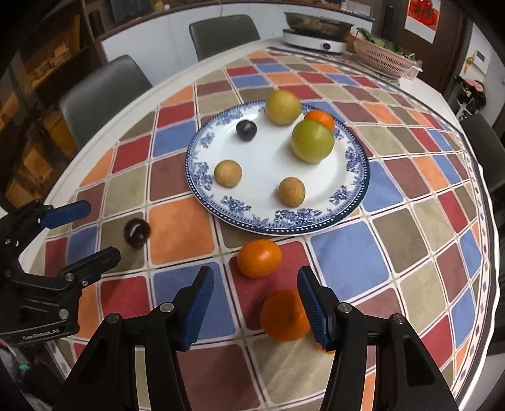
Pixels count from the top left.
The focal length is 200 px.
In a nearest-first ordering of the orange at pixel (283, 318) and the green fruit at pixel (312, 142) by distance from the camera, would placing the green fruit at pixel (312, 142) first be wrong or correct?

wrong

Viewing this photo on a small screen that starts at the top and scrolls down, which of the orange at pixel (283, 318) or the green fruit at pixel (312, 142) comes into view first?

the green fruit

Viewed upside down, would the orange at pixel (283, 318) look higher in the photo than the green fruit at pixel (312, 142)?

yes

